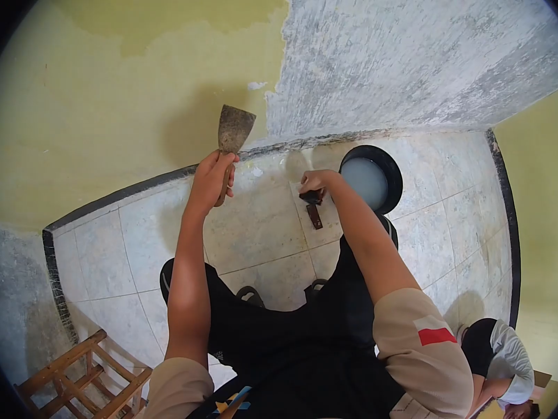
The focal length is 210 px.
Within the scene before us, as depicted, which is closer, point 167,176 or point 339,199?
point 339,199

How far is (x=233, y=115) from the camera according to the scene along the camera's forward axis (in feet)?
1.245

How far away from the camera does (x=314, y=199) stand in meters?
0.670

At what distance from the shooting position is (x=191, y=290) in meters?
0.333

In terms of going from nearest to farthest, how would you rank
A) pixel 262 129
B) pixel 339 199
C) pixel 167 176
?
pixel 339 199
pixel 262 129
pixel 167 176

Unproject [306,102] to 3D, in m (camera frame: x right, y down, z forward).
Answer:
(0.072, -0.290, 0.528)

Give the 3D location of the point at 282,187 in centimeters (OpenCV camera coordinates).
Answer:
(1.5, -8.9, 85.3)

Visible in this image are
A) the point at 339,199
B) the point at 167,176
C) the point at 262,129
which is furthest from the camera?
the point at 167,176

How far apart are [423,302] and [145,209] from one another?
3.211 ft

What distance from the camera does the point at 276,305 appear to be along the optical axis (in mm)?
796

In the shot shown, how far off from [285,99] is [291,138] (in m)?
0.261

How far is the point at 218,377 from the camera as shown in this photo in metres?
0.388

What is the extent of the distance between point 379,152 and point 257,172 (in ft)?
1.546

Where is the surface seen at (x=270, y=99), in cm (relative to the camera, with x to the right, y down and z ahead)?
(-2.3, -27.0, 47.5)

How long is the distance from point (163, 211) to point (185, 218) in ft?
1.818

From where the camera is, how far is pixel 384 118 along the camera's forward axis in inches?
27.72

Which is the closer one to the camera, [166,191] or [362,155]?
[362,155]

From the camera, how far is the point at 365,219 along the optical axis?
38.4 cm

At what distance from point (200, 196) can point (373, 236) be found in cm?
31.3

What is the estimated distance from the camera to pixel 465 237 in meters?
0.866

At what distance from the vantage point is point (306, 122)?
645mm

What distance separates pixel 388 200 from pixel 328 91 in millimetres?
413
